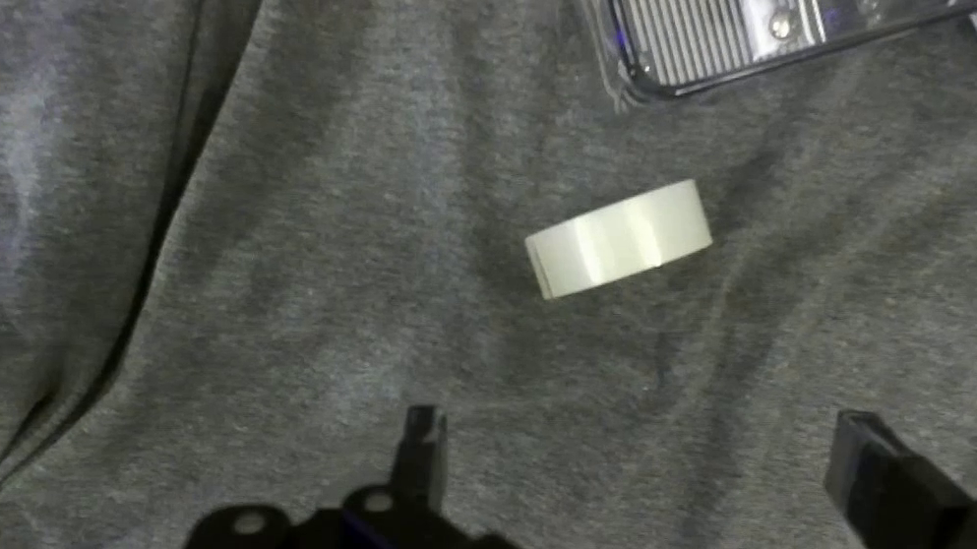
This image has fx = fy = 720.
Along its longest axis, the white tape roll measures 6 centimeters.
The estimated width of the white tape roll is 2 centimeters.
